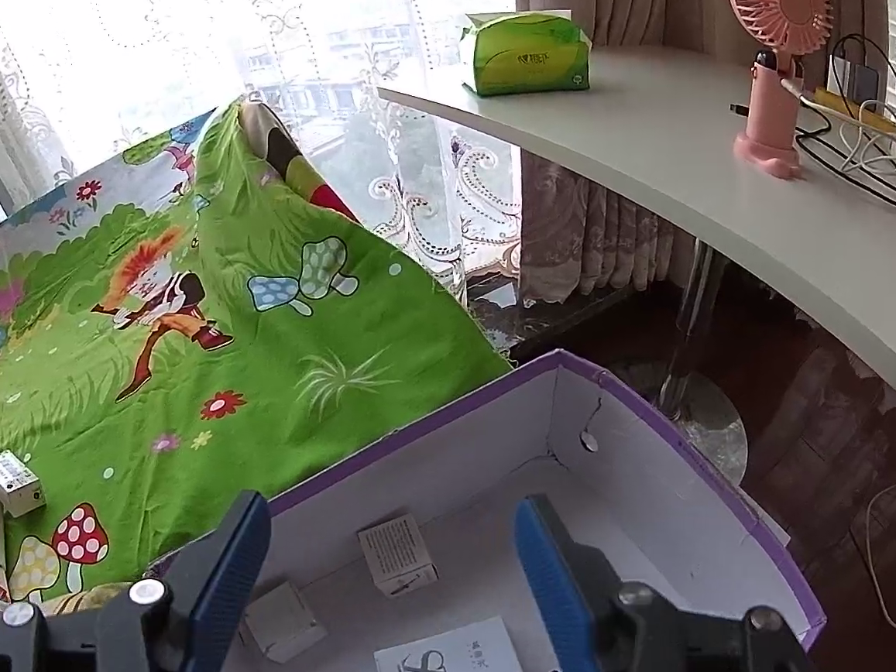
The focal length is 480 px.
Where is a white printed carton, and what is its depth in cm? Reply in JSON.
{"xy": [399, 554], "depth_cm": 29.5}
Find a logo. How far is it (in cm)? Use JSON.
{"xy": [427, 666], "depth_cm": 24.5}
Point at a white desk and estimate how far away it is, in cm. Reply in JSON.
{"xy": [698, 186], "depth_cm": 25.4}
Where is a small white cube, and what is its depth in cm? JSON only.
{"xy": [283, 620], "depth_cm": 27.9}
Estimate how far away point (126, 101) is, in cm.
55.4
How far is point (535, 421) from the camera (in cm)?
33.1
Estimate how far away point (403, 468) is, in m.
0.29
